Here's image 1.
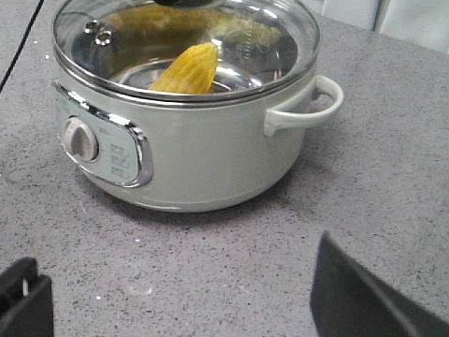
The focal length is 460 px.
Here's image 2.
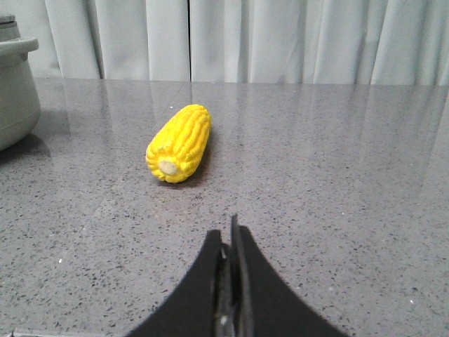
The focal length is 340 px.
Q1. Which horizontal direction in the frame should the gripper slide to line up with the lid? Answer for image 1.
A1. Left.

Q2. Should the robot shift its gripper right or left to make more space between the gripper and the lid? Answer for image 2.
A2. Right.

